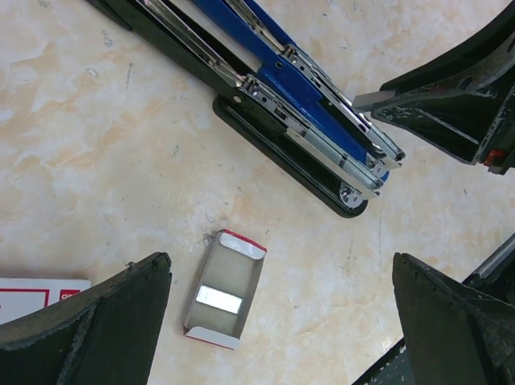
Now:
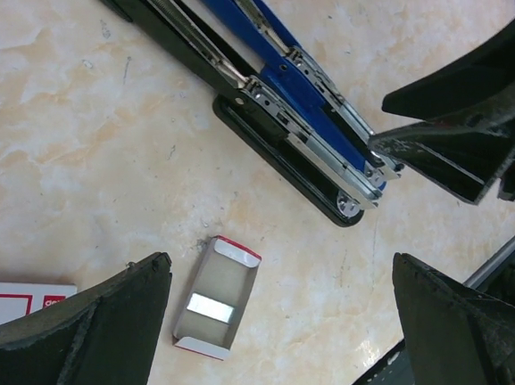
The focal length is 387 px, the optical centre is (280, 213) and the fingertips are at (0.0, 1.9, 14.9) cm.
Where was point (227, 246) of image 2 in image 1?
[232, 239]
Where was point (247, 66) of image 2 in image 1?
[244, 66]
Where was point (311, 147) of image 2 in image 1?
[310, 140]
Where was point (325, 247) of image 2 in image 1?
[330, 238]
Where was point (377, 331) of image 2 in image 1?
[387, 319]
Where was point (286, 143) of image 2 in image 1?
[285, 137]
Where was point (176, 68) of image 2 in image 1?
[176, 71]
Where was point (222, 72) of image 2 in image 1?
[220, 73]
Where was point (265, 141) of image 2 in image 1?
[265, 137]
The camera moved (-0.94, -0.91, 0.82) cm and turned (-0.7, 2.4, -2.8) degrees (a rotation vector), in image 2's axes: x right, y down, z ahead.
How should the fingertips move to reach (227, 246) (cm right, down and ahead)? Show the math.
Same point in image 1: (232, 239)
Lens distortion: small
Without the rotation = (232, 239) rotated by (0.7, -2.4, 2.8) degrees = (214, 232)
Shift in y = 232 − 246 = -14 px
Pixels from centre = 232 − 213 = 19 px
Depth = (focal length × move down − pixels from centre × move ahead) / shift = (387 × (-0.91) − 19 × 0.82) / (-14) = (-352.17 − 15.58) / (-14) = -367.75 / (-14) = 26.3 cm
Right of the camera = (x − centre x) × depth / focal length = (227 − 280) × 26.3 / 387 = -3.6 cm
Down from the camera = (y − centre y) × depth / focal length = (246 − 213) × 26.3 / 387 = 2.2 cm
From the fingertips = (right, down, depth) − fingertips = (-3.6, 2.2, 26.3) − (0.0, 1.9, 14.9) = (-3.6, 0.3, 11.4) cm
Would closing now pinch that exact spot? no
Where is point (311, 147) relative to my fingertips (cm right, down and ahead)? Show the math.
Same point in image 1: (310, 140)
Lens distortion: small
Without the rotation = (310, 140) rotated by (0.7, -2.4, 2.8) degrees = (297, 136)
Shift in x = 297 − 311 = -14 px
Pixels from centre = 297 − 280 = 17 px
Depth = (focal length × move right − pixels from centre × move ahead) / shift = (387 × (-0.94) − 17 × 0.82) / (-14) = (-363.78 − 13.94) / (-14) = -377.72 / (-14) = 27.0 cm
Right of the camera = (x − centre x) × depth / focal length = (311 − 280) × 27.0 / 387 = 2.2 cm
Down from the camera = (y − centre y) × depth / focal length = (147 − 213) × 27.0 / 387 = -4.6 cm
From the fingertips = (right, down, depth) − fingertips = (2.2, -4.6, 27.0) − (0.0, 1.9, 14.9) = (2.2, -6.5, 12.1) cm
Would closing now pinch that exact spot? no
